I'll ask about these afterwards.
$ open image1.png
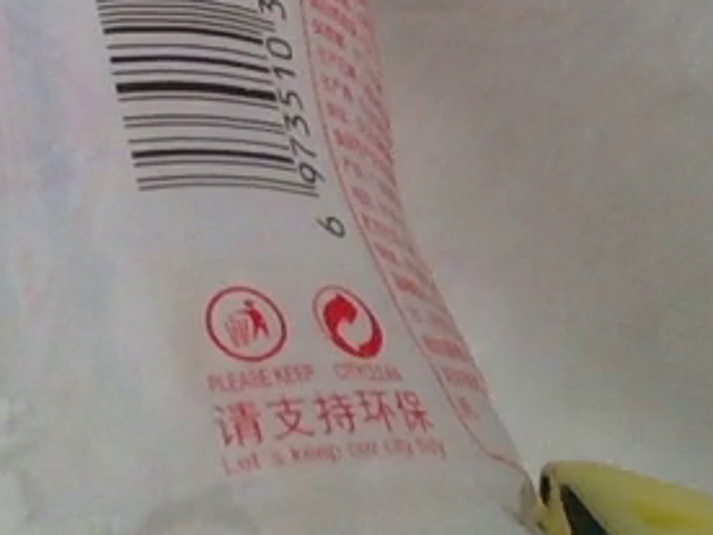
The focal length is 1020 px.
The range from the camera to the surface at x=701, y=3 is 5.0 inches.
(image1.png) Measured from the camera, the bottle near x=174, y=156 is 3.1 inches away.
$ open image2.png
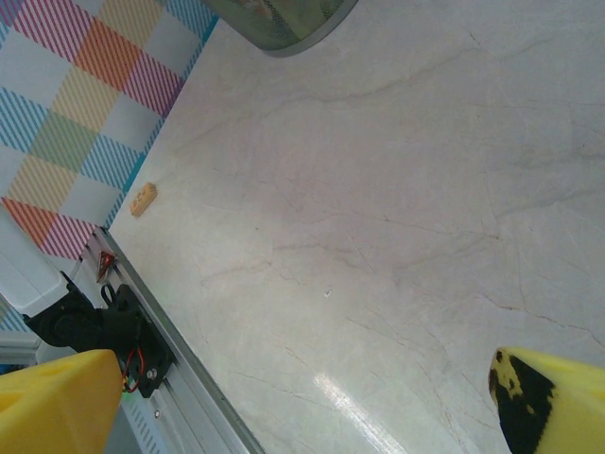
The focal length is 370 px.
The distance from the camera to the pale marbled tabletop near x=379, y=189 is 14.4 inches.
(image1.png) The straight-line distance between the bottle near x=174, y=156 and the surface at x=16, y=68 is 0.6 inches.
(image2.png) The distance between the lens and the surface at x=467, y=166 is 12.5 inches.
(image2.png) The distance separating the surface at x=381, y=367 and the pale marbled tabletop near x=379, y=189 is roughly 6.5 inches.
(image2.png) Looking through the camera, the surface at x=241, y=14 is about 17.7 inches away.
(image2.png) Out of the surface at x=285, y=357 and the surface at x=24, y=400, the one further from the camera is the surface at x=285, y=357.
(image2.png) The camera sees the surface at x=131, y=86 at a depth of 27.6 inches.
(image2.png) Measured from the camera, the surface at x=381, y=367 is 12.4 inches away.
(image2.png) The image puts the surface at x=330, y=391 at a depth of 13.2 inches.
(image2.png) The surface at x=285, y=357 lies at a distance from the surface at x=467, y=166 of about 9.9 inches.
